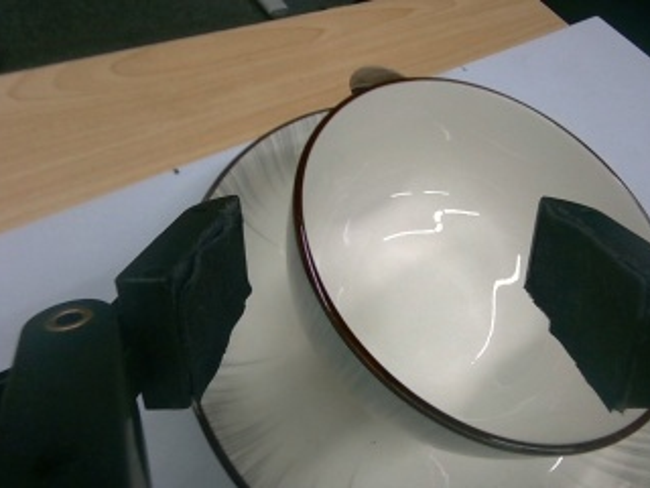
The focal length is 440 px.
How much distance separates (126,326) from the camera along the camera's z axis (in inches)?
3.04

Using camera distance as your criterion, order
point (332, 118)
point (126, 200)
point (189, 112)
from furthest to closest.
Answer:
point (189, 112), point (126, 200), point (332, 118)

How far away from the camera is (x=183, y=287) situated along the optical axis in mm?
76

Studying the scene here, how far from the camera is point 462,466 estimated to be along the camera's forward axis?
0.146 m

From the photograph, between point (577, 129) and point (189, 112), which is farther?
point (577, 129)

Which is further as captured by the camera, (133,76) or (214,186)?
(133,76)

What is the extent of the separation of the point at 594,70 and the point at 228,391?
35.1 centimetres

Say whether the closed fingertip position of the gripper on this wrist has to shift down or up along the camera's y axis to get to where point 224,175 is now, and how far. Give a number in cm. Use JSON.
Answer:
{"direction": "up", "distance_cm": 3.0}

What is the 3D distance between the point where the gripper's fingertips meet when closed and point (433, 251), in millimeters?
81

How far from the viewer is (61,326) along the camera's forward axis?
0.245 feet

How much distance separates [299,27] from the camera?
0.981ft

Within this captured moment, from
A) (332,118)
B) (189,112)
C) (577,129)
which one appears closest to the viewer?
(332,118)

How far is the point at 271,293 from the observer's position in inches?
6.34

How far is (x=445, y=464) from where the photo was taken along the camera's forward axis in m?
0.145

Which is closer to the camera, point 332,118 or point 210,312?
point 210,312

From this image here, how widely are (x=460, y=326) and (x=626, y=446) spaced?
69 mm

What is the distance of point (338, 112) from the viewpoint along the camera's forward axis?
0.124m

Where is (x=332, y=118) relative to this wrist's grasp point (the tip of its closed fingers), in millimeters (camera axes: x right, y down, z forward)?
(-17, -41, 11)

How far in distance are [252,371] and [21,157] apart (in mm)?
148

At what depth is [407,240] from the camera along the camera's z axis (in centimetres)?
19.0

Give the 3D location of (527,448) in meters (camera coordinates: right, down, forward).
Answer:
(0.042, 0.042, 0.088)

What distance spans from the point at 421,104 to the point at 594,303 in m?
0.088

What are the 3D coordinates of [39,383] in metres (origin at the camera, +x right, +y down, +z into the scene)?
(-0.039, 0.019, 0.063)

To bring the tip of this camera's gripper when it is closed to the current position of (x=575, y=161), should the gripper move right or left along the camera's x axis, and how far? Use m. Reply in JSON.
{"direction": "right", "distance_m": 0.066}

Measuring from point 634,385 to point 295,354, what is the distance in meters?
0.104

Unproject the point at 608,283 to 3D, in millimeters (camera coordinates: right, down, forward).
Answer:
(51, 7, 75)

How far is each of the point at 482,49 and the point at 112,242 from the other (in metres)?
0.300
